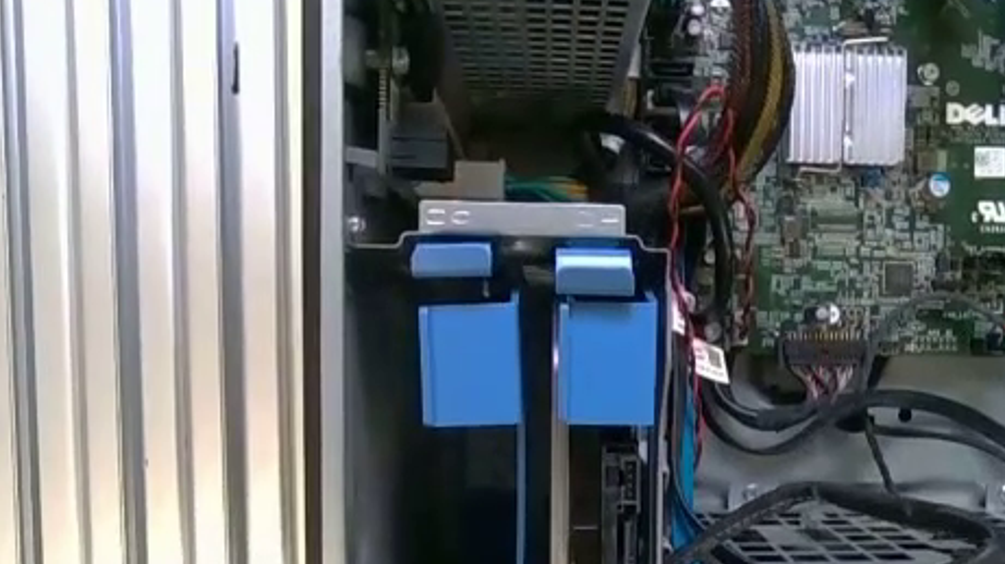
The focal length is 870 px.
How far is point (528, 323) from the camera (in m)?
0.20
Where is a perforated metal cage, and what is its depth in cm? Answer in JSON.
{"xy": [864, 552], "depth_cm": 26.4}
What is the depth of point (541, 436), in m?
0.21
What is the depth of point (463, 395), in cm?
18.4
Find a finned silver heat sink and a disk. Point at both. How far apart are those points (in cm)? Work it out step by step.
Finned silver heat sink: pixel (849, 105), depth: about 31.6 cm
Disk: pixel (607, 358), depth: about 18.3 cm
Gap across the image: about 13.3 cm
Depth gap = 31.6 - 18.3 = 13.3 cm
Total distance = sqrt(gap across the image^2 + depth gap^2) = sqrt(13.3^2 + 13.3^2) = 18.8 cm
